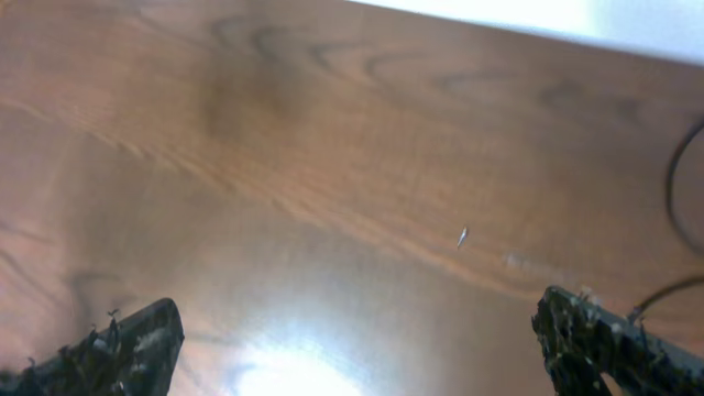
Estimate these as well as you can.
depth of the spot at [272, 162]
Answer:
~521 mm.
Under 300 mm from the camera, the spot at [365, 179]?
Answer:
No.
Is the spot at [45, 319] more in the foreground than the spot at [548, 172]?
Answer:
No.
Find the depth of the spot at [18, 157].
Answer:
~633 mm.
